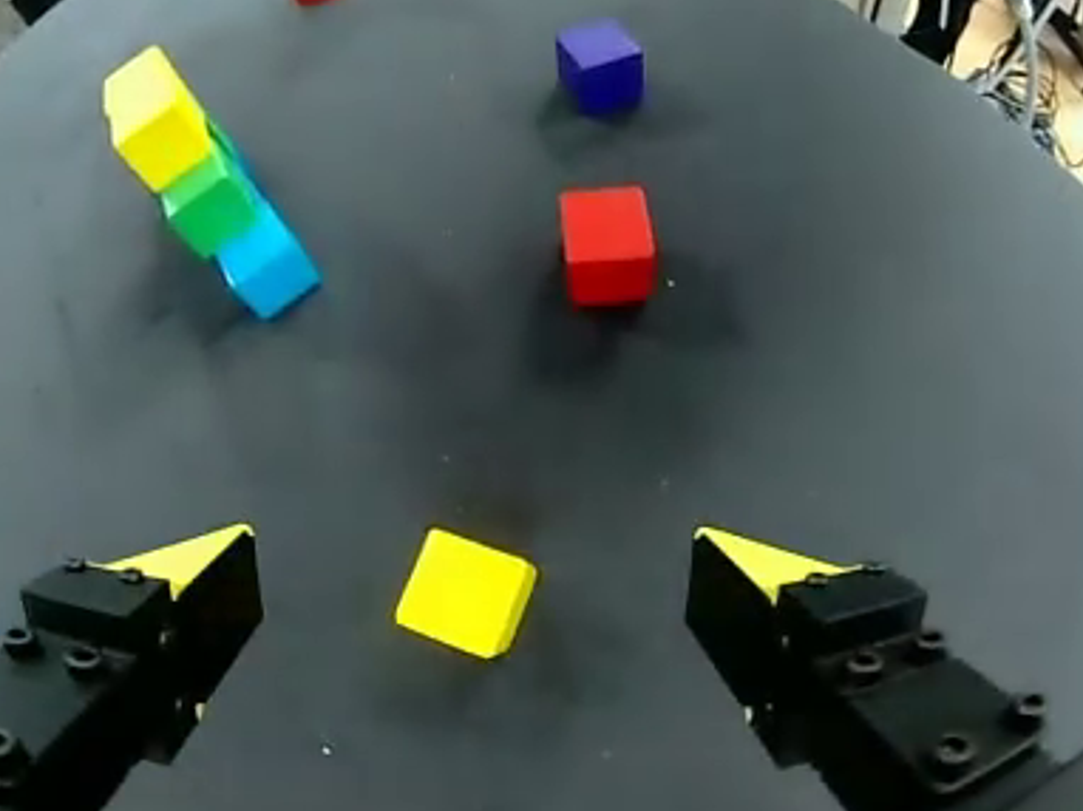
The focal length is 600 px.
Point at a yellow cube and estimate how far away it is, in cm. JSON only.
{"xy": [463, 602], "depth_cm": 15.4}
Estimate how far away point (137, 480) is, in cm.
22.5
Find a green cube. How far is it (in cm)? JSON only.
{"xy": [211, 208], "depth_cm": 21.4}
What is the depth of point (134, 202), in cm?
31.0
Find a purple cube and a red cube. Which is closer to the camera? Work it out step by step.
Purple cube: at (596, 52), depth ≈ 24.1 cm
Red cube: at (608, 248), depth ≈ 19.6 cm
Compare the depths: 19.6 < 24.1
Closer: red cube
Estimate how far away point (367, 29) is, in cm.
33.6
